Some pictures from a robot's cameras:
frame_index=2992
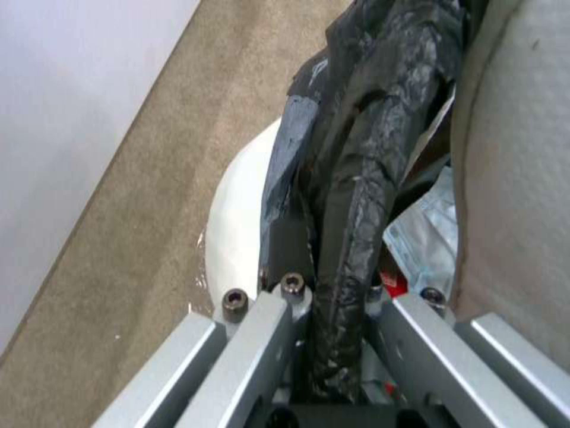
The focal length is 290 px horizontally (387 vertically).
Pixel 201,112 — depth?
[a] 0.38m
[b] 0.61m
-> b
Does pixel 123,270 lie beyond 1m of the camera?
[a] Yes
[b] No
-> b
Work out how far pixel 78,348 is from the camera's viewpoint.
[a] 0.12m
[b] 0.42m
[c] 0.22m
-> b
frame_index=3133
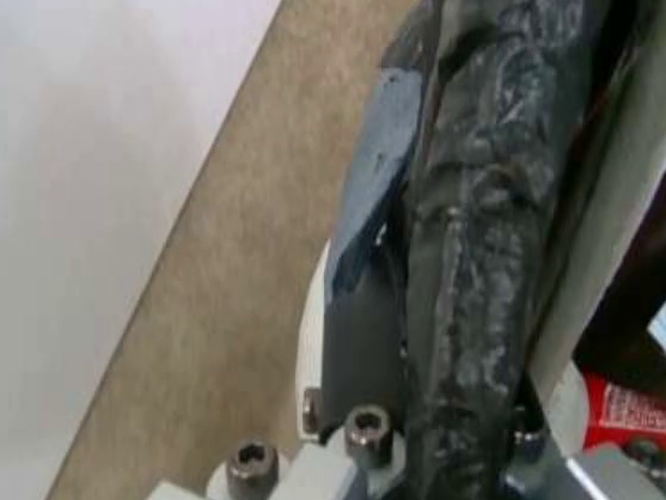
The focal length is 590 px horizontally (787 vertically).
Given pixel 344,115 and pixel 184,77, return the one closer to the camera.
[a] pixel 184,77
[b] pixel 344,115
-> a
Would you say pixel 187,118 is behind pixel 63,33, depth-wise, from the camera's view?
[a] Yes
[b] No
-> a
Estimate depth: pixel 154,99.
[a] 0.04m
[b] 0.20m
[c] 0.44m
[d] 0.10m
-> c
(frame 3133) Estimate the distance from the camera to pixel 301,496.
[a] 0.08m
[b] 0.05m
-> a
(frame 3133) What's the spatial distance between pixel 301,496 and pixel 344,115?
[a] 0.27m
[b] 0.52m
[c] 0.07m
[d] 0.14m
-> b
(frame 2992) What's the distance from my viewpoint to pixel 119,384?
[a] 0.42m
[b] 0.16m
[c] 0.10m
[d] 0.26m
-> a
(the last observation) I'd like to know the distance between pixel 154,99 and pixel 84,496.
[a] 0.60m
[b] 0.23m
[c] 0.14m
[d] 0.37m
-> b
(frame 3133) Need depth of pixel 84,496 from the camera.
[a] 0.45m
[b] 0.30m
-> a
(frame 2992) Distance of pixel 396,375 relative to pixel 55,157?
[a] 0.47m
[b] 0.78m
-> a
